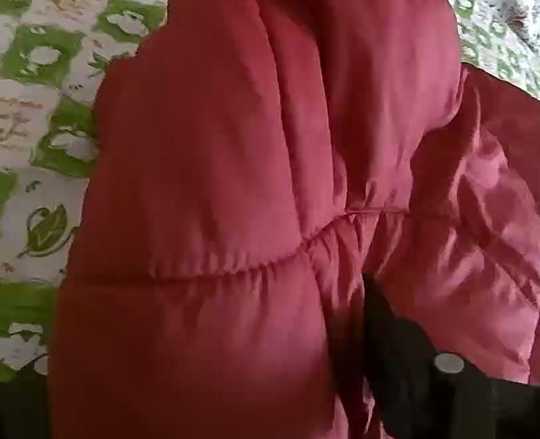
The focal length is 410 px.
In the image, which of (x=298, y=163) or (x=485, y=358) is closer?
(x=298, y=163)

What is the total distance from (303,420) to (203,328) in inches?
1.21

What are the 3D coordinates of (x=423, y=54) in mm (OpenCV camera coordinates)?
(52, -54, 124)

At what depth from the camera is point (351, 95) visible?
0.366 ft

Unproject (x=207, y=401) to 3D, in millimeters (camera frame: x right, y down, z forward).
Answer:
(-12, 36, 76)

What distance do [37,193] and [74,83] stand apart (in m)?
0.065

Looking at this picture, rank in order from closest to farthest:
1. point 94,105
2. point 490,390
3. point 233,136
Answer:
point 490,390 → point 233,136 → point 94,105

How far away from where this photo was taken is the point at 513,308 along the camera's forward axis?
0.143 metres

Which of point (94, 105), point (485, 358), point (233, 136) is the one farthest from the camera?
point (94, 105)

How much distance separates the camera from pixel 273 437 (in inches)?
3.07

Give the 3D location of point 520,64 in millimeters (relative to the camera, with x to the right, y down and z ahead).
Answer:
(420, -241, 555)

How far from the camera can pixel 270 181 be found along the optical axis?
3.72 inches

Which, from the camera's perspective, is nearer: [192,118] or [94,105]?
[192,118]

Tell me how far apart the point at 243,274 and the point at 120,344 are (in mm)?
30

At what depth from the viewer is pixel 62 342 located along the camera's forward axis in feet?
0.257

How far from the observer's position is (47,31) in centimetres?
18.6

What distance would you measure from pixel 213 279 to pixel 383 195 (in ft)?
0.220

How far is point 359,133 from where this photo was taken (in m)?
0.115

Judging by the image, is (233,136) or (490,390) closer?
(490,390)

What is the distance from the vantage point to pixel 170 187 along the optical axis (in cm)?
8.8

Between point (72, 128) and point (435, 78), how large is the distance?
0.158 metres

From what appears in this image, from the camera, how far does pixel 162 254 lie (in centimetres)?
8.4

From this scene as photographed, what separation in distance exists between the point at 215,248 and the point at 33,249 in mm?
102
